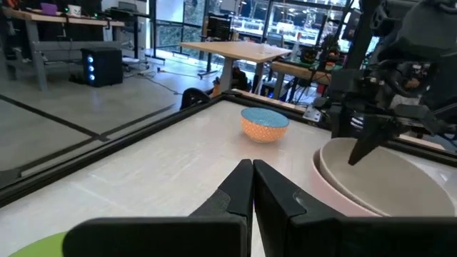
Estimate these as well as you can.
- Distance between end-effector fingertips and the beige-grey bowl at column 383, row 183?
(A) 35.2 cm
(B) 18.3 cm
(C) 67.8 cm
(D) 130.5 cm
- (A)
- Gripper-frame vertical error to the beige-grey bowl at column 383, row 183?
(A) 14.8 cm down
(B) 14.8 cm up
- (A)
